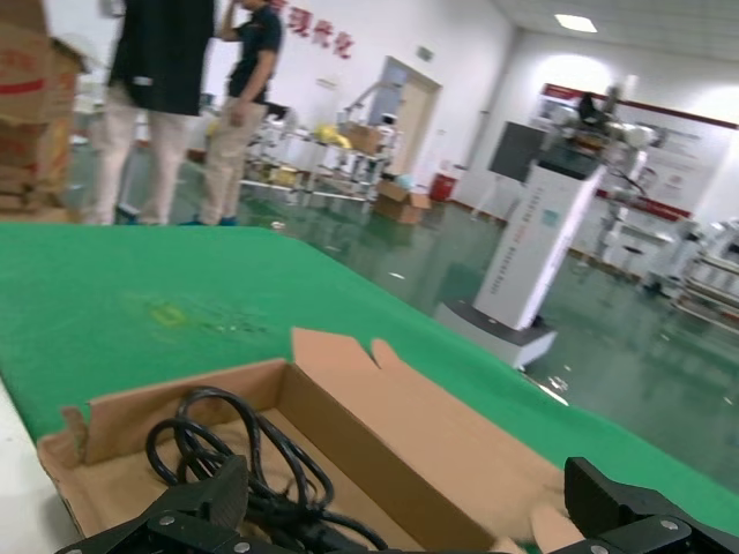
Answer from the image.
(1) Of the spot at pixel <52, 204> and the spot at pixel <719, 68>, which has the smaller depth? Reply in plain English.
Solution: The spot at pixel <52, 204> is closer.
(2) In the actual world, the spot at pixel <19, 144> is how far from the spot at pixel <682, 241> (feet)? Reply in plain English.
Solution: Best guess: 21.3 ft.
(3) Distance of the spot at pixel <277, 294> relative to the spot at pixel <52, 204> (feet)? Reply in plain English.
Solution: About 4.4 ft apart.
(4) Determine the additional camera distance of the spot at pixel <530, 329> over the spot at pixel <19, 144>. (in feet) Reply in plain English.
Solution: The gap is 3.3 ft.
(5) Which sits closer to the camera, the spot at pixel <281, 530> or the spot at pixel <277, 294>, in this frame? Reply in plain English.
Solution: The spot at pixel <281, 530> is nearer.
(6) Range to the spot at pixel <682, 241> (feet)? Reply in plain English.
Solution: Somewhere near 18.3 ft.
(7) How far would I have to move to get from the spot at pixel <530, 329> to the spot at pixel <719, 68> in a straight line (feet)? Reply in plain English.
Solution: ~17.8 ft
